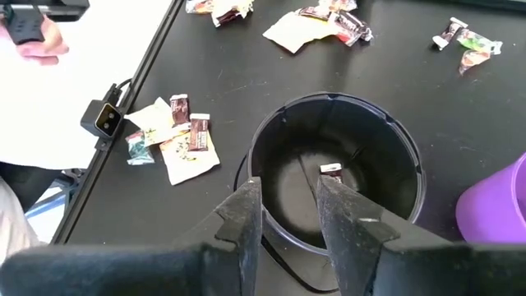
In image terms, is the black bowl at pixel (386,152) left of the end effector? True or false?
False.
Quick check: fingertips to the black bowl at pixel (386,152), along the approach axis, how far, in inches?
8.1 inches.
